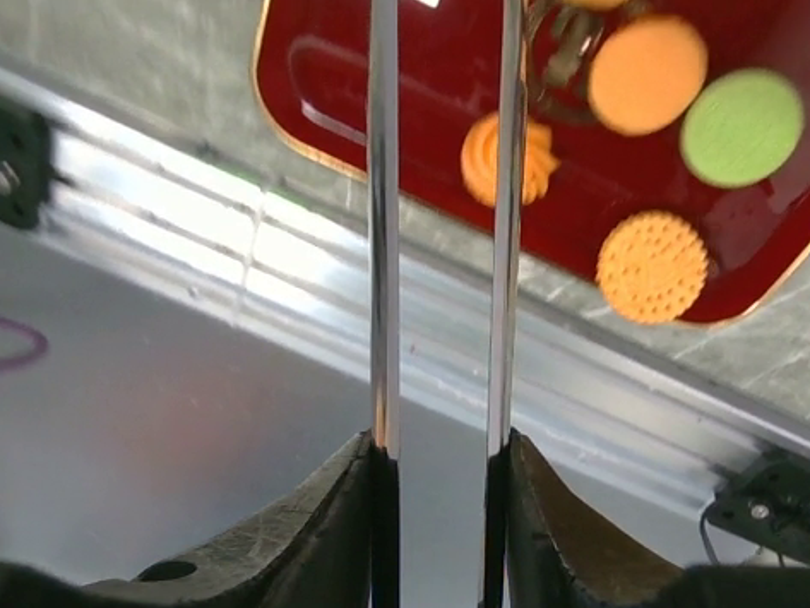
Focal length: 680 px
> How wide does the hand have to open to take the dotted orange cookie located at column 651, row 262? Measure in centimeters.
The dotted orange cookie located at column 651, row 262: about 5 cm.
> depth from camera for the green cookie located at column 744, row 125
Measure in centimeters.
26 cm, roughly.
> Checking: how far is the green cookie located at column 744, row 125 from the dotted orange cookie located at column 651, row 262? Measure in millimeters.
Around 65 mm.
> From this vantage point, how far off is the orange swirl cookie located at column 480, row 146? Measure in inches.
11 in, roughly.
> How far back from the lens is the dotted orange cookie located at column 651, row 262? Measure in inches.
Around 12 in.
